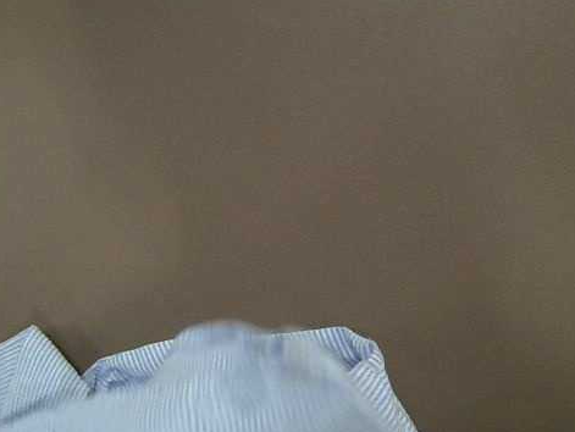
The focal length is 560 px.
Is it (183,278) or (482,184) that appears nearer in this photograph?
(482,184)

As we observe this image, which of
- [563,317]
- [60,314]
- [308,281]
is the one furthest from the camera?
[60,314]

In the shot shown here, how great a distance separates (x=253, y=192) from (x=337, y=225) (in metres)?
0.04

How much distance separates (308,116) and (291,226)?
0.166 feet

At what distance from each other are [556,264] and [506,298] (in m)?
0.02

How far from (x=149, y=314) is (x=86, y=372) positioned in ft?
0.16

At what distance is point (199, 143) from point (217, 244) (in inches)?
1.95

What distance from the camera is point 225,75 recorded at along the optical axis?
267mm

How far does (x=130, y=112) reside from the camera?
0.916ft

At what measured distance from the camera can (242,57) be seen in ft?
0.87

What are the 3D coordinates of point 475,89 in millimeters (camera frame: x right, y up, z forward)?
(78, 52, 240)

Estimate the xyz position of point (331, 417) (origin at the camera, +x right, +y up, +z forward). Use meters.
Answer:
(0.019, -0.088, 0.244)

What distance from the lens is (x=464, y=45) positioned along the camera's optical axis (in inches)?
9.48

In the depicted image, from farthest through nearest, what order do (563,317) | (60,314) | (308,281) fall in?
(60,314), (308,281), (563,317)

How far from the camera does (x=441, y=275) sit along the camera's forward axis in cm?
24.4

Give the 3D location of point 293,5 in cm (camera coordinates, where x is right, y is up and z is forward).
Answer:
(0.3, 9.5, 25.9)

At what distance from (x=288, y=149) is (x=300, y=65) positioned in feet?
0.12

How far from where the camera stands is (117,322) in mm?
287

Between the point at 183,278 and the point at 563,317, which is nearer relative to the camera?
the point at 563,317

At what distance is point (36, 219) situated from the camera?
0.30 metres

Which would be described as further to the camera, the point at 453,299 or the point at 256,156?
the point at 256,156

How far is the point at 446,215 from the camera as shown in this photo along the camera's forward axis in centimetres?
24.3

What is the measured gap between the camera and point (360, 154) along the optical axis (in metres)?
0.25
